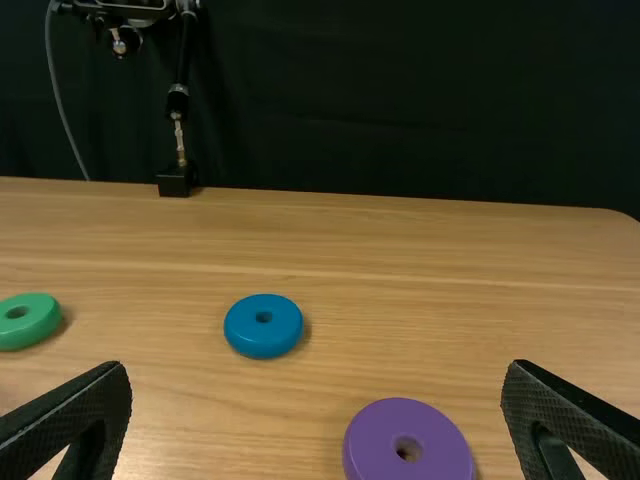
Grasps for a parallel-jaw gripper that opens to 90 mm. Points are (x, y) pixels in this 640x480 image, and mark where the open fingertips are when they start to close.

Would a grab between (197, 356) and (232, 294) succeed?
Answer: No

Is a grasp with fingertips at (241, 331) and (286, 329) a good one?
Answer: No

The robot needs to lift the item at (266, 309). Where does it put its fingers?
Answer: [[212, 334], [314, 329]]

